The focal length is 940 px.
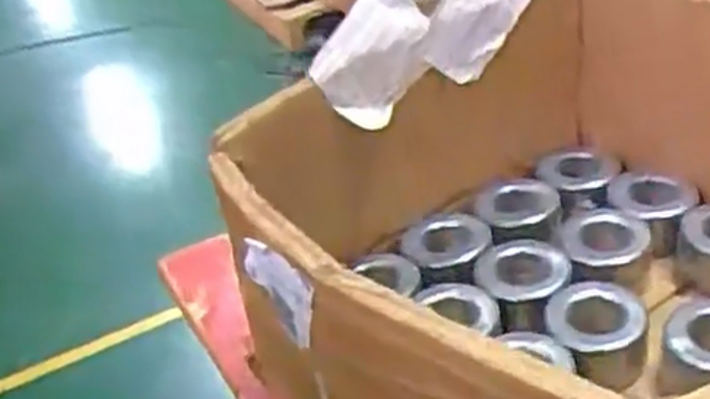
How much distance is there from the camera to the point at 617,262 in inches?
23.72

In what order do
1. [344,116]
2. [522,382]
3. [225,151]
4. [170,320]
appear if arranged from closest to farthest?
[522,382] < [225,151] < [344,116] < [170,320]

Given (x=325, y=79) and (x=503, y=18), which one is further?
(x=503, y=18)

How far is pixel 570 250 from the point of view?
61.8 centimetres

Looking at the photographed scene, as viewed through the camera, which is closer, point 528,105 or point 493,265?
point 493,265

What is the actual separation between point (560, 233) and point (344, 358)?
25.4 centimetres

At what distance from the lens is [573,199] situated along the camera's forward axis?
667mm

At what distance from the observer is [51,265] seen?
273.5 centimetres

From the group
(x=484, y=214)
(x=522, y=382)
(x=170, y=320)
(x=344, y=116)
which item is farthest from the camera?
(x=170, y=320)

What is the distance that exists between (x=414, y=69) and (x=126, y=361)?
1434 millimetres

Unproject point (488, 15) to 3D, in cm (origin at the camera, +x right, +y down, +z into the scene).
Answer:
(9.0, -12.4, 63.6)

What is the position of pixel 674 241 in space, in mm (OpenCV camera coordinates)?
(219, 29, 632)

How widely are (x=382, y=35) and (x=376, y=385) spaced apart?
0.855 feet

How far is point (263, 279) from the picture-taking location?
1.589 ft

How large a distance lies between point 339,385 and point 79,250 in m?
2.487

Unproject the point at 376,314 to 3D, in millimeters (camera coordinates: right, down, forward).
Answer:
(9, 49, 399)

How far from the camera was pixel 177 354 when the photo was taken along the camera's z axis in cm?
190.3

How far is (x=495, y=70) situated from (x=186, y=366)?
1.392 m

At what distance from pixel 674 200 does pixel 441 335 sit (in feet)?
1.090

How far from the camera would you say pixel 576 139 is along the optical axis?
0.707 metres

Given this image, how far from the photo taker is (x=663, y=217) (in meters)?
0.636

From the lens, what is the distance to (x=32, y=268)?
106.66 inches

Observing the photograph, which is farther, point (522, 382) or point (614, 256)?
point (614, 256)
